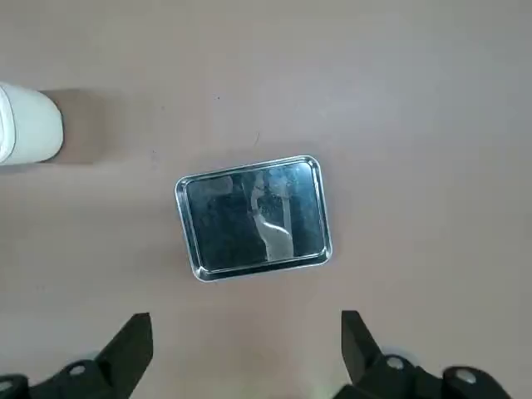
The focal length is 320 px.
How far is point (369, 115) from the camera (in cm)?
56.9
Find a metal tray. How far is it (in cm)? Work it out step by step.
Location: (253, 218)
Opposite edges: (184, 231), (325, 207)
Apparent size = sqrt((325 - 184)^2 + (231 - 207)^2) = 143 px
Real size ≈ 26.6 cm
Depth = focal length * real size / apparent size = 320 * 26.6 / 143 = 59.5 cm
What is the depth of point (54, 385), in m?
0.092
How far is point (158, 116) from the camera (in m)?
0.586
